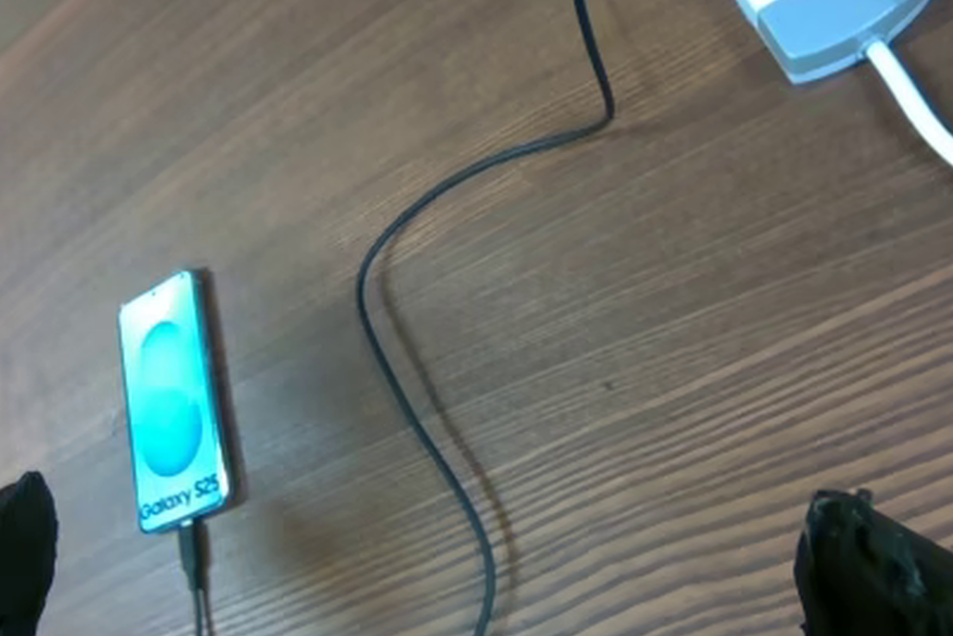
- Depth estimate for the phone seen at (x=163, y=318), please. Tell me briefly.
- From the viewpoint of this photo, the phone seen at (x=163, y=318) is 477 mm away.
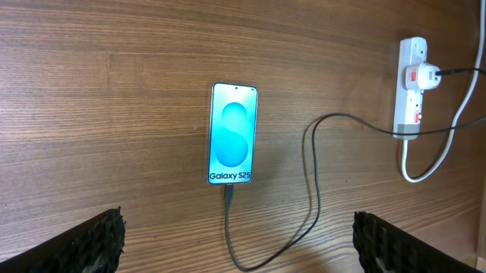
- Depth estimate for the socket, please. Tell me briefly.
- From the viewpoint of this photo, the socket is 501 mm away.
